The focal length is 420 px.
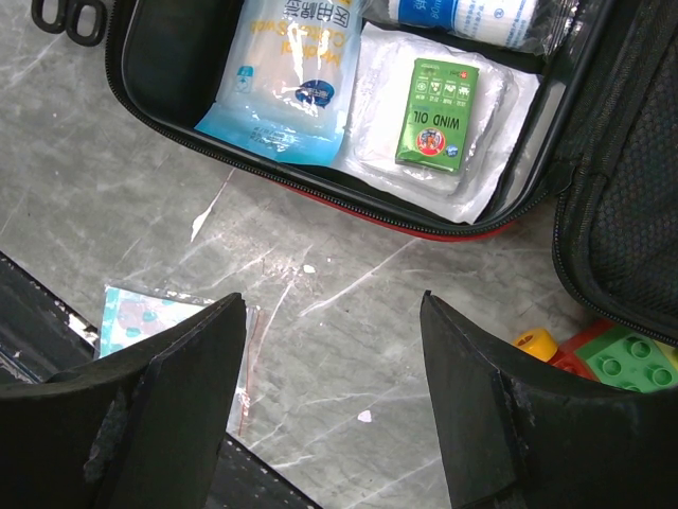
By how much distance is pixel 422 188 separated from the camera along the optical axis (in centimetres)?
25.2

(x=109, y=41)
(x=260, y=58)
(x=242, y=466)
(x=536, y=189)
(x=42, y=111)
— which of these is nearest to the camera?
(x=536, y=189)

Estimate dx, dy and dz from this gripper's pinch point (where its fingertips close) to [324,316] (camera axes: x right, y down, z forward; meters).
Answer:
(-0.010, 0.025, 0.134)

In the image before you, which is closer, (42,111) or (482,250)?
(482,250)

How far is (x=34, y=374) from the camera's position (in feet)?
1.068

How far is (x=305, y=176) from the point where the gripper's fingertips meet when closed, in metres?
0.075

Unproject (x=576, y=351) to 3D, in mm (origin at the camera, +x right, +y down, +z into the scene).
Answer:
(126, 54, 226)

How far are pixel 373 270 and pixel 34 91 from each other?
299mm

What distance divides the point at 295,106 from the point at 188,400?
207 millimetres

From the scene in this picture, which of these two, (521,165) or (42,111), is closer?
(521,165)

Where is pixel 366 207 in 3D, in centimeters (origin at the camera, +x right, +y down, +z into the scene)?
(0.9, -2.1, 19.4)

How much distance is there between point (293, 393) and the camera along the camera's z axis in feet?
0.948

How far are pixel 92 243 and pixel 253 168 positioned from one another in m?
0.191

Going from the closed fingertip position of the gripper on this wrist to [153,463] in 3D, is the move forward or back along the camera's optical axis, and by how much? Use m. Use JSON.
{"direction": "back", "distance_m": 0.070}

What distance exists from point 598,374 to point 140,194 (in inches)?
12.39

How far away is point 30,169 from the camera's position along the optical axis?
32.4cm

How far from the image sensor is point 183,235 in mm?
301

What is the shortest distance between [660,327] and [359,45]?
219mm

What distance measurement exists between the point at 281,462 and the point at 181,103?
250 millimetres

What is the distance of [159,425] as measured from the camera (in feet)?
0.269

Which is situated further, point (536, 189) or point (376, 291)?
point (376, 291)

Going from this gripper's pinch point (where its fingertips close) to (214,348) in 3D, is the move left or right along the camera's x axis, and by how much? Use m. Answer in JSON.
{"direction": "left", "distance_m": 0.031}

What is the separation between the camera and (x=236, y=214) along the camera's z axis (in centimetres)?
29.3

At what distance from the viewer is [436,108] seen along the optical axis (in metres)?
0.224

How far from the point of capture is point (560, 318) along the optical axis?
25.6cm

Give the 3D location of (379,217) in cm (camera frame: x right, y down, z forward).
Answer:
(1.5, -1.5, 18.6)

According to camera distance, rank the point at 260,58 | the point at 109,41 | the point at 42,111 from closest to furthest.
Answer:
the point at 109,41 → the point at 260,58 → the point at 42,111
